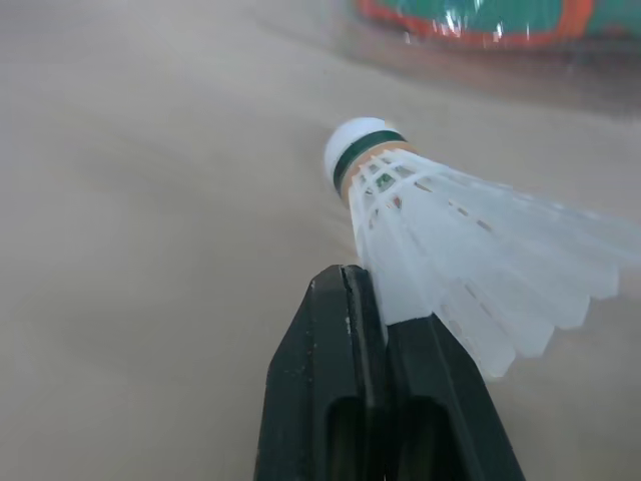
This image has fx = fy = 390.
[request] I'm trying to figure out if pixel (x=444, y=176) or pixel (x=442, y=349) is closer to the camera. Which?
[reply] pixel (x=442, y=349)
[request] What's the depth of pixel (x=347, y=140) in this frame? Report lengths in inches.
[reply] roughly 5in
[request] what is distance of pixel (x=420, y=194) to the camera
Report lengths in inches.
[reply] roughly 4in
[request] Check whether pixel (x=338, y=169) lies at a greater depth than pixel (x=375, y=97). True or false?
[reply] false
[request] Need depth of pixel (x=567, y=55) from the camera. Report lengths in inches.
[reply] roughly 7in
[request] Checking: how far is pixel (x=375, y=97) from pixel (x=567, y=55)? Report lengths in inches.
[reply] roughly 4in
